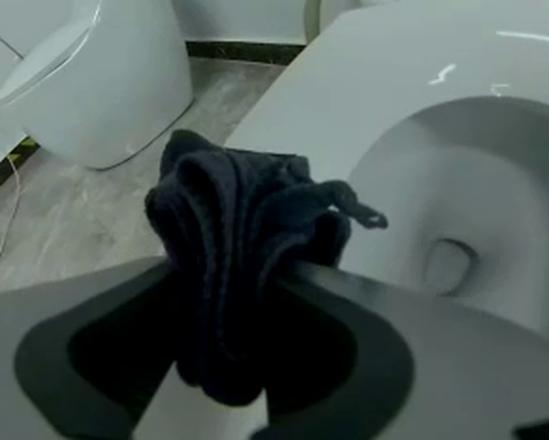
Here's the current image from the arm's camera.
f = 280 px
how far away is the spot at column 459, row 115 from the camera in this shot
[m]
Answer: I'd say 0.198 meters.
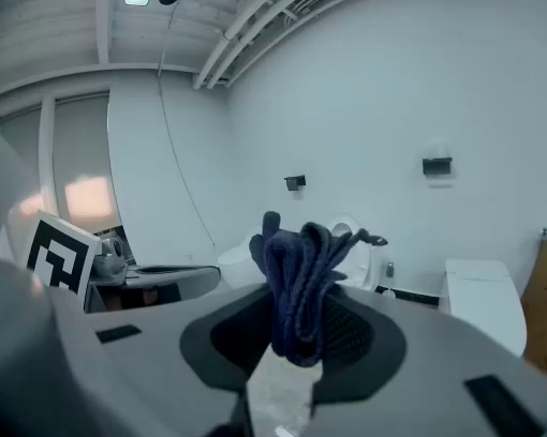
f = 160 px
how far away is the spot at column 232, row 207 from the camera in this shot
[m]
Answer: I'd say 2.272 meters.
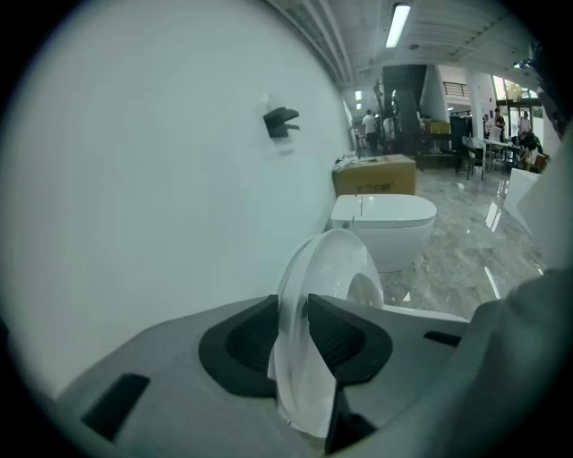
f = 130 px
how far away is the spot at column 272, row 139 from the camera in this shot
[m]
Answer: I'd say 0.529 meters.
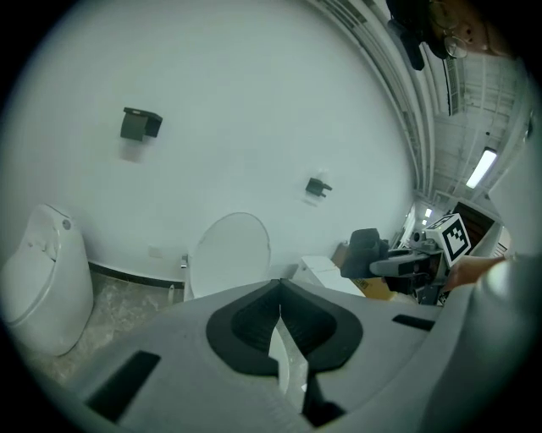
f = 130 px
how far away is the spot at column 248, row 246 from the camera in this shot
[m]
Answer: I'd say 0.545 meters.
